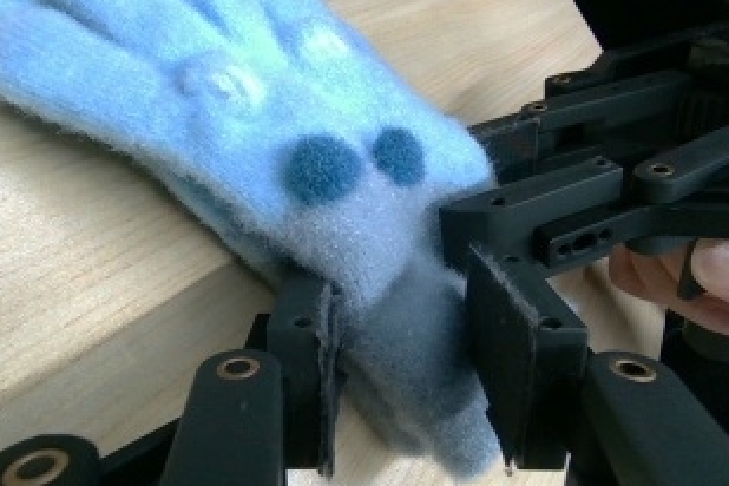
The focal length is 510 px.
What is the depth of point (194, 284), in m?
0.096
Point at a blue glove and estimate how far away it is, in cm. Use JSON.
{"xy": [204, 67], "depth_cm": 9.3}
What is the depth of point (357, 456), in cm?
10.6
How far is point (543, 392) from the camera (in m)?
0.068
